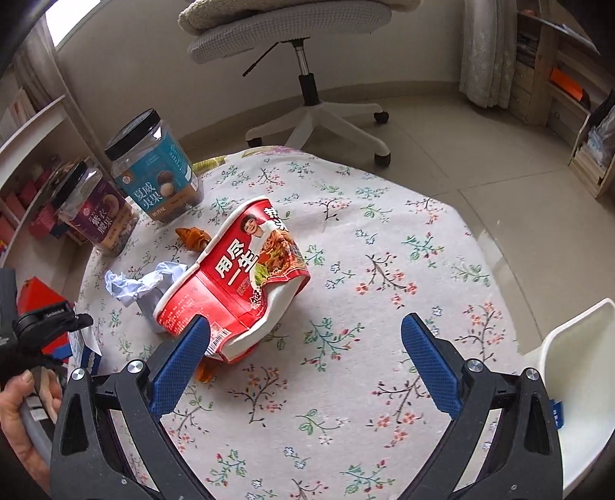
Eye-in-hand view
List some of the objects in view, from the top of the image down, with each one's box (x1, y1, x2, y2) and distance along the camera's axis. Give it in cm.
- plastic jar: [105, 109, 204, 222]; 24.1 cm
- crumpled orange wrapper: [175, 227, 212, 252]; 25.2 cm
- crumpled white paper: [105, 262, 188, 333]; 17.6 cm
- crumpled orange wrapper: [194, 357, 223, 383]; 17.3 cm

